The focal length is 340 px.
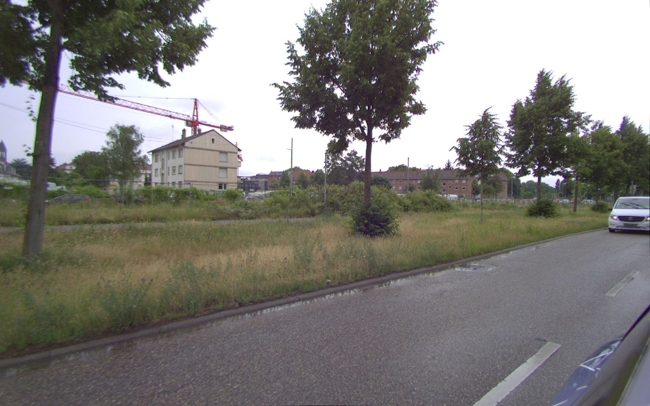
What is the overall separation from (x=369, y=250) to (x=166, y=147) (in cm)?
6103

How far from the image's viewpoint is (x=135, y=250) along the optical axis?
903 cm

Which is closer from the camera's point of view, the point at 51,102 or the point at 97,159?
the point at 51,102

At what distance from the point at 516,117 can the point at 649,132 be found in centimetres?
3256

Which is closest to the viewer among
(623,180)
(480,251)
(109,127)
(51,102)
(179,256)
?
(51,102)

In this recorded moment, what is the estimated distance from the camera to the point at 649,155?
43.5m

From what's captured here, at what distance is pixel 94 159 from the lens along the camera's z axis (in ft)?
166

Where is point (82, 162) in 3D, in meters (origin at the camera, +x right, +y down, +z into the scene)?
(-35.64, -5.26, 50.19)

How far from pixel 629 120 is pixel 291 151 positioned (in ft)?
147

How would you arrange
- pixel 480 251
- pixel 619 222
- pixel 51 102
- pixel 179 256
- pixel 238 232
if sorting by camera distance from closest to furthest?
pixel 51 102 < pixel 179 256 < pixel 480 251 < pixel 238 232 < pixel 619 222

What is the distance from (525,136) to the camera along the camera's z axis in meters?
24.8

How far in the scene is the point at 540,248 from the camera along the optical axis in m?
10.6

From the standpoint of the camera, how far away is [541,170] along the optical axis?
25.8 meters

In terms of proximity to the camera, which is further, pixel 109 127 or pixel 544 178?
pixel 109 127

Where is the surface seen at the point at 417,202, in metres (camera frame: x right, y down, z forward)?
(9.10, 0.33, 31.62)

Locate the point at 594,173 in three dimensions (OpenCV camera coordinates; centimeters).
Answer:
(3061, -279, 3753)

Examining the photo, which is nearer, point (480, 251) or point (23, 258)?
point (23, 258)

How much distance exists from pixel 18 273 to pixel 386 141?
12.1m

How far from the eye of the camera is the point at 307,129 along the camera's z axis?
12.9 m

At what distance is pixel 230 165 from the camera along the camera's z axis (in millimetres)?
62364

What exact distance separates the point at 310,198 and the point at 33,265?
19101 mm

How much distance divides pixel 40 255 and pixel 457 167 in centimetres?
1995

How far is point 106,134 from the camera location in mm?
51271
